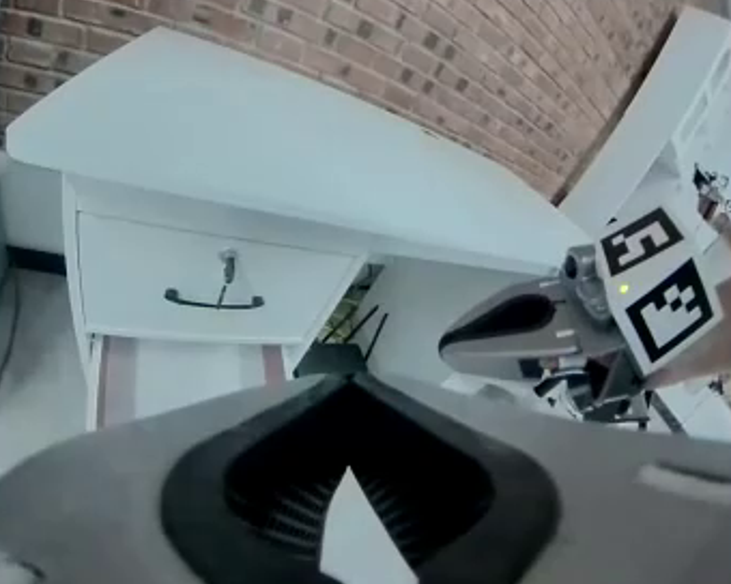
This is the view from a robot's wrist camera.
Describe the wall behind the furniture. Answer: It is a brick wall in reddish-brown tones.
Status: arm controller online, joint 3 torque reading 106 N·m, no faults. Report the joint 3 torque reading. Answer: 106 N·m
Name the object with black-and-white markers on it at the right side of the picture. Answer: It is a robotic gripper with square marker tags attached.
In terms of distance from the camera, does pixel x=325, y=16 exceed the dark handle near x=218, y=301? Answer: Yes
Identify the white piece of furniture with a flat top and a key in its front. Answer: A desk with drawers
